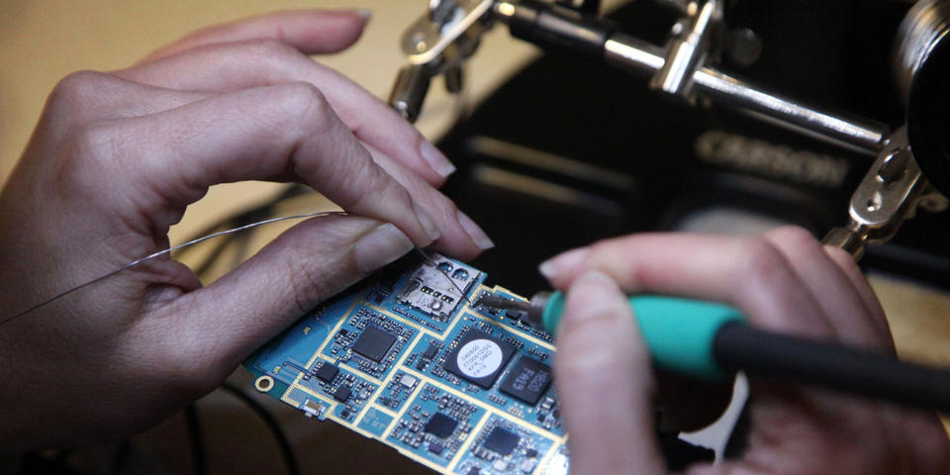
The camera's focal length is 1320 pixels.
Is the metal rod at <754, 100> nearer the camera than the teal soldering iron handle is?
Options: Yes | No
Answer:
No
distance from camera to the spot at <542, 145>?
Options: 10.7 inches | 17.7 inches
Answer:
17.7 inches
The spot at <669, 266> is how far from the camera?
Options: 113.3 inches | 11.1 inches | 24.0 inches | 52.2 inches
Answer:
11.1 inches
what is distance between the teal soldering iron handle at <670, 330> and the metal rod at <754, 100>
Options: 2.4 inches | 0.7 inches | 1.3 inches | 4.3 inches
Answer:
4.3 inches
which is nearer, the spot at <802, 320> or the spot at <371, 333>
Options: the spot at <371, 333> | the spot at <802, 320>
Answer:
the spot at <802, 320>
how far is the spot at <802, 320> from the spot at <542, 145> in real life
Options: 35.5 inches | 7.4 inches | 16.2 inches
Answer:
7.4 inches
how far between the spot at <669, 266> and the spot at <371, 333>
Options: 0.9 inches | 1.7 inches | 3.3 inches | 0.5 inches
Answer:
3.3 inches
